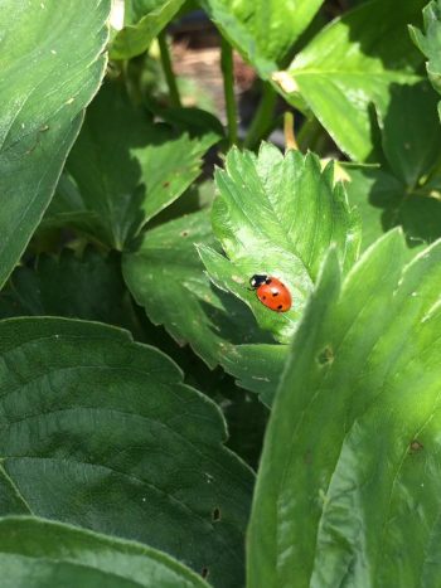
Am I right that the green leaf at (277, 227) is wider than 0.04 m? no
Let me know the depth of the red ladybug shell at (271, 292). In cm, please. 18.1 cm
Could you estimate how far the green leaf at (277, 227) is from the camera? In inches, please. 7.5 in
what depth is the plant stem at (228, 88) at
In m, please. 0.236 m
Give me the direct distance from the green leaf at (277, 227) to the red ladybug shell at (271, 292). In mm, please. 13 mm
